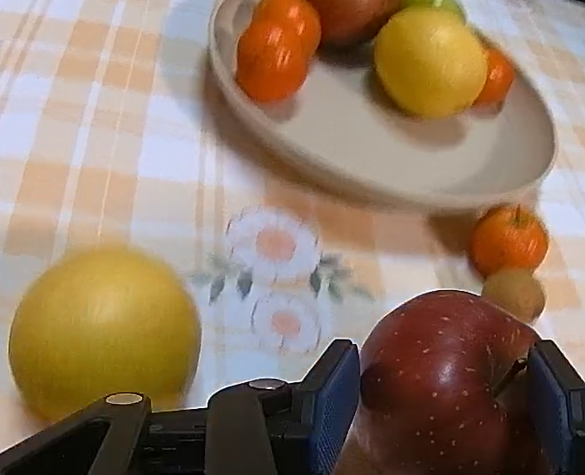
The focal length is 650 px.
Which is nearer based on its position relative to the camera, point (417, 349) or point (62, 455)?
point (62, 455)

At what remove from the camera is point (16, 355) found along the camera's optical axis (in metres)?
0.163

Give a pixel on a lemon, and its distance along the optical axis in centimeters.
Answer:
[430, 62], 30.8 centimeters

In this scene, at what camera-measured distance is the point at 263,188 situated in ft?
0.935

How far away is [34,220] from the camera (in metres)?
0.240

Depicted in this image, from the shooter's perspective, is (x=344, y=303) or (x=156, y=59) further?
(x=156, y=59)

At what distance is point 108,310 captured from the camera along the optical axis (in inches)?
6.66

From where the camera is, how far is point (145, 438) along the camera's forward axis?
9.6cm

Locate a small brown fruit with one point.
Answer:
(516, 294)

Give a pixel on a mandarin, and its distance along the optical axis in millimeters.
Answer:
(509, 239), 272 millimeters

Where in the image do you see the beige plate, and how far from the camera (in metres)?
[384, 153], 0.317 metres

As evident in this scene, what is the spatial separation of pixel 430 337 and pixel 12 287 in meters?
0.151

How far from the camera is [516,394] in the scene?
147mm

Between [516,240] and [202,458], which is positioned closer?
[202,458]

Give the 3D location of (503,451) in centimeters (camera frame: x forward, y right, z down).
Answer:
(14.1, 4.8, 5.1)

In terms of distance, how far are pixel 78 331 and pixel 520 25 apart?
1.432 feet

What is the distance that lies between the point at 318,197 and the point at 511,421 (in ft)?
0.538

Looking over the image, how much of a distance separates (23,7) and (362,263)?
0.227 metres

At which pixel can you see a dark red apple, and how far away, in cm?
(444, 387), 14.4 cm

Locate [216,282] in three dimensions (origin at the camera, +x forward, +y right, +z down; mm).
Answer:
(247, -29, 17)

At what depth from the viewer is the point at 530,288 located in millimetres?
258

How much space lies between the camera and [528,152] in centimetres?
33.2

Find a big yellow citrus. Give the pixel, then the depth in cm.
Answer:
(104, 339), 16.5 cm
